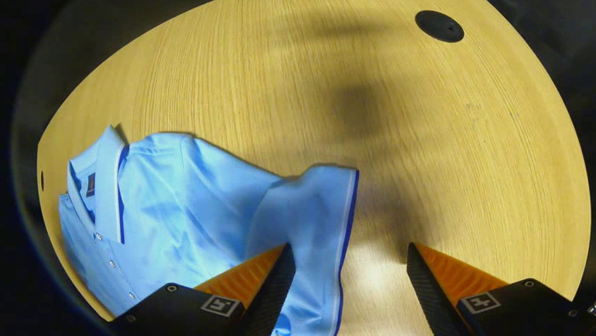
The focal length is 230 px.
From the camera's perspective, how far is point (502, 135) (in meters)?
0.13

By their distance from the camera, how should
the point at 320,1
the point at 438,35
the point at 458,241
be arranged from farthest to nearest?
the point at 320,1 > the point at 438,35 > the point at 458,241

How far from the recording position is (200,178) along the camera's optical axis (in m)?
0.16

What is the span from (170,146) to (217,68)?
0.289ft

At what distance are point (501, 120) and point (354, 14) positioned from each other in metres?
0.18

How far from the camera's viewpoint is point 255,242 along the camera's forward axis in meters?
0.14

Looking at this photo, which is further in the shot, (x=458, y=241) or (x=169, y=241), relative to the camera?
(x=169, y=241)

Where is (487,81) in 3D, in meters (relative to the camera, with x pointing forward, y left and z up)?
(0.135, -0.166, 0.088)

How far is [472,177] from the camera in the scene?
12.9 cm

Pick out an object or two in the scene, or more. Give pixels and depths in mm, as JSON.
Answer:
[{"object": "pale wooden table", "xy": [386, 129], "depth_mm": 146}]

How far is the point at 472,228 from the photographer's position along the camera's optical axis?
124 millimetres

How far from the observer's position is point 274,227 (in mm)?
143

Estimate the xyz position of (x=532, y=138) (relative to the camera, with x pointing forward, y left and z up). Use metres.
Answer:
(0.119, -0.207, 0.026)

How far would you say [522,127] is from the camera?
0.12 m

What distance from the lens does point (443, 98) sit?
0.14 metres

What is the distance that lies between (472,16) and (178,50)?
347 mm

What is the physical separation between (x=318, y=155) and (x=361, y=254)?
3.19 inches
